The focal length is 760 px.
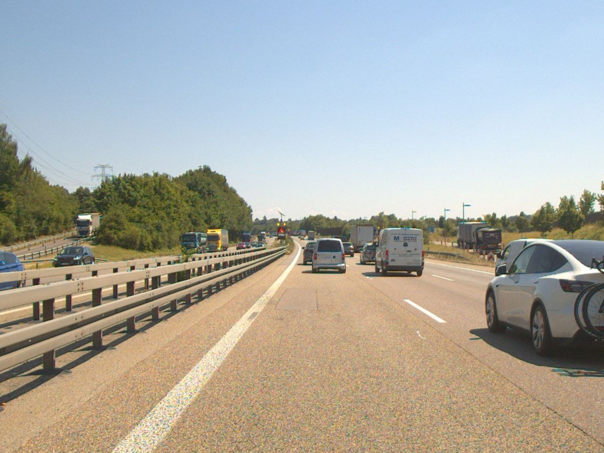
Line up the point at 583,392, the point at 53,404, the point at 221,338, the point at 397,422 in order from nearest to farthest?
the point at 397,422
the point at 53,404
the point at 583,392
the point at 221,338

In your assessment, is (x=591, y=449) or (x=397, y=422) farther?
(x=397, y=422)

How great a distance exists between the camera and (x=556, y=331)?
33.0 ft

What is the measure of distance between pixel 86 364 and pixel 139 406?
289 centimetres

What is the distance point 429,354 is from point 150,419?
5.12m

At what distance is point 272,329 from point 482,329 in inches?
152

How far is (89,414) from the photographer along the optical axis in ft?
22.7

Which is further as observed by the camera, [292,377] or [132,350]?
[132,350]

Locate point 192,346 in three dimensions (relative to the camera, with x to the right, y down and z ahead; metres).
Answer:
(-1.64, 1.72, 11.39)

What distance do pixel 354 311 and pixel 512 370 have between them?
8.34 m

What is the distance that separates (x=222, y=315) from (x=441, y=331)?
16.3ft

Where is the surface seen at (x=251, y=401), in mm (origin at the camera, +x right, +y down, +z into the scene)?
(-493, 1631, 7427)

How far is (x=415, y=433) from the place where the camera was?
622 centimetres

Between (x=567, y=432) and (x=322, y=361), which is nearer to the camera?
(x=567, y=432)

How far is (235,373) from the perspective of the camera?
906 cm

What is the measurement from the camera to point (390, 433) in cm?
619

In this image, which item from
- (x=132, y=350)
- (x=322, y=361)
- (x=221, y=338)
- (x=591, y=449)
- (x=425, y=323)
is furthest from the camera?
(x=425, y=323)

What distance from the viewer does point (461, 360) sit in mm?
10126

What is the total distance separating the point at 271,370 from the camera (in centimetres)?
923

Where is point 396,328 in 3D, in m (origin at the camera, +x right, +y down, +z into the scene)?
(1.75, 1.81, 14.03)

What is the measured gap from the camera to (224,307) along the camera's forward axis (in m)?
18.3

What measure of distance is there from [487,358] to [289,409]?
4223 millimetres

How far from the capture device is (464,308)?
61.2ft
